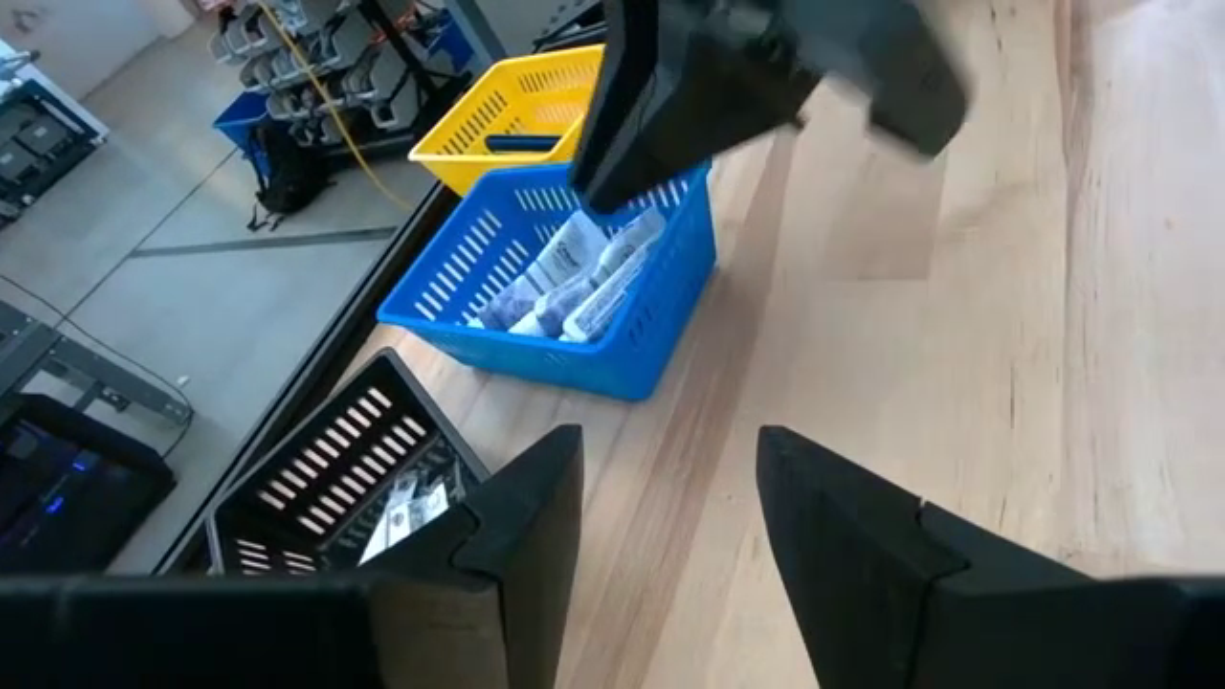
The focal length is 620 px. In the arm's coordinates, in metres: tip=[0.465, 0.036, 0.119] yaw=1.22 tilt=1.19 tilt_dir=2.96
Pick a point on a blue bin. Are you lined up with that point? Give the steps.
Blue bin: at (521, 201)
Spot straight below the gripper: (812, 678)
Error right in the picture ≈ -0.100 m
Error up in the picture ≈ 0.257 m
Picture right, in the arm's axes = (cos(yaw), sin(yaw)) = (cos(1.22), sin(1.22)) = (0.344, 0.939)
Picture up, in the arm's axes = (-sin(yaw), cos(yaw)) = (-0.939, 0.344)
Move = error right × picture right + error up × picture up = -0.100 × (0.344, 0.939) + 0.257 × (-0.939, 0.344) = (-0.276, -0.005) m
Goal = tip + move = (0.465, 0.036) + (-0.276, -0.005) = (0.189, 0.031) m
Length of the move = √((-0.276)² + (-0.005)²) = 0.276 m
Lined up (within 0.02 m)? 0.276 ≥ 0.02, so no
